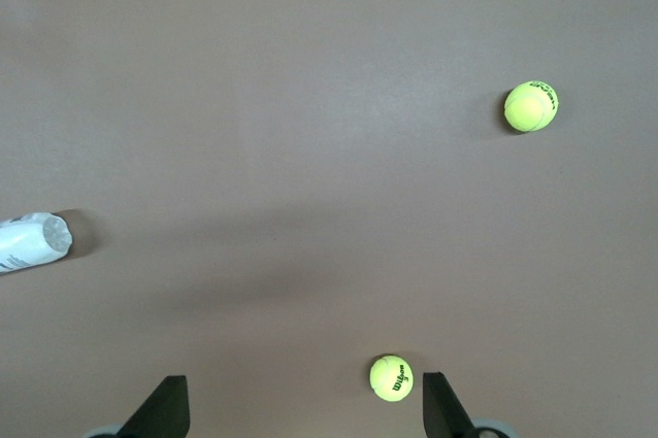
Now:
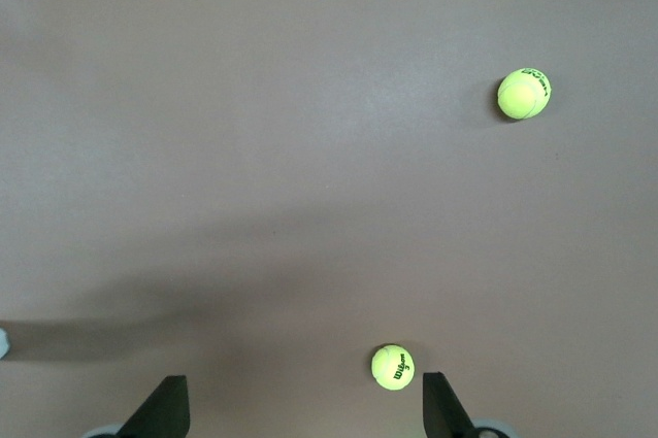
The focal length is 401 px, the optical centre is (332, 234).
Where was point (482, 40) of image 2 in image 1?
[490, 51]
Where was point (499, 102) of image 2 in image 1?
[506, 114]
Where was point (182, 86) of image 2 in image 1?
[185, 87]
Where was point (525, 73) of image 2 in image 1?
[533, 86]
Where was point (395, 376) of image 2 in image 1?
[394, 388]
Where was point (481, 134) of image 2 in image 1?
[486, 145]
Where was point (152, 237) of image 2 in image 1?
[149, 240]
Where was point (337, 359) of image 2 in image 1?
[335, 368]
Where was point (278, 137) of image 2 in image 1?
[282, 142]
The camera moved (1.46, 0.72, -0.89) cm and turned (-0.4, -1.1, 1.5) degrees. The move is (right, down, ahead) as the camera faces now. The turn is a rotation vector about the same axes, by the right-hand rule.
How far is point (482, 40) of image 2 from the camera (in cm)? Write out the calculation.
In image 1: (490, 51)
Lens distortion: small
With the camera's turn undone = (490, 51) rotated by (0.4, 1.1, -1.5) degrees = (495, 42)
Shift in x = 495 - 482 = 13 px
Pixels from centre = 495 - 332 = 163 px
Depth = (focal length · move right - pixels from centre · move ahead) / shift = (401 · 1.46 - 163 · (-0.89)) / 13 = (585.46 - (-145.07)) / 13 = 730.53 / 13 = 56.2 cm
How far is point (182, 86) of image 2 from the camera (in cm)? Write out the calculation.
In image 1: (185, 87)
Lens distortion: small
With the camera's turn undone = (185, 87) rotated by (0.4, 1.1, -1.5) degrees = (190, 89)
Shift in x = 190 - 182 = 8 px, too small to triangulate
Estimated depth ≈ 58.2 cm
